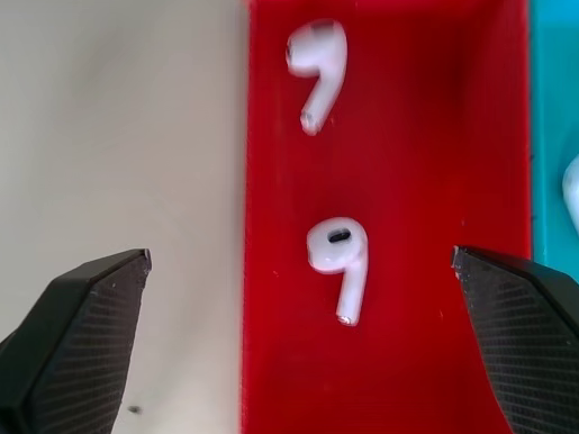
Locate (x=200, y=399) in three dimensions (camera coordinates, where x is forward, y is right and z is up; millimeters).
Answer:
(195, -40, -82)

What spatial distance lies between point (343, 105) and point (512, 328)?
16.2cm

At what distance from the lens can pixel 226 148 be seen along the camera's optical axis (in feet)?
0.713

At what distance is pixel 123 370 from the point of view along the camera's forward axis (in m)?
0.084

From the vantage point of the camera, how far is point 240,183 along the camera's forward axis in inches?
8.50

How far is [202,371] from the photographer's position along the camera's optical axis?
197 millimetres

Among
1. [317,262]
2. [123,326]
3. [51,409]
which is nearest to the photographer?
[51,409]

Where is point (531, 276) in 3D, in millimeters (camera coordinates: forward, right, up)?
(75, 41, -10)

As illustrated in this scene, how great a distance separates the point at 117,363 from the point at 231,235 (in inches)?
5.26

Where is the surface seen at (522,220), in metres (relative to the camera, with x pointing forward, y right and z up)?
(0.176, 0.092, -0.002)

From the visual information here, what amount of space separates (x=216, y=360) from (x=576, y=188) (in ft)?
0.604

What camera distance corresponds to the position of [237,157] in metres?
0.217

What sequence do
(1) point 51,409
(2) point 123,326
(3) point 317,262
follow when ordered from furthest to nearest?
(3) point 317,262 → (2) point 123,326 → (1) point 51,409

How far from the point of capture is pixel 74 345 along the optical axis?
64 mm

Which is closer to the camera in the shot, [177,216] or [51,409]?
[51,409]

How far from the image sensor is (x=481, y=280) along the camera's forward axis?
9.1 centimetres

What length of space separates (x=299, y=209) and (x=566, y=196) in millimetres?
126

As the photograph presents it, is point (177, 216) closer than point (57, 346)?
No

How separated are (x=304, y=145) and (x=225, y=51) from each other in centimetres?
6.1

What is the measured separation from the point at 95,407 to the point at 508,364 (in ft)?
0.236

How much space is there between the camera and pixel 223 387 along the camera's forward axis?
0.197 meters

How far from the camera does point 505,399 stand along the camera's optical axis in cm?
8.1

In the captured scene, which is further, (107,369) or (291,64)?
(291,64)
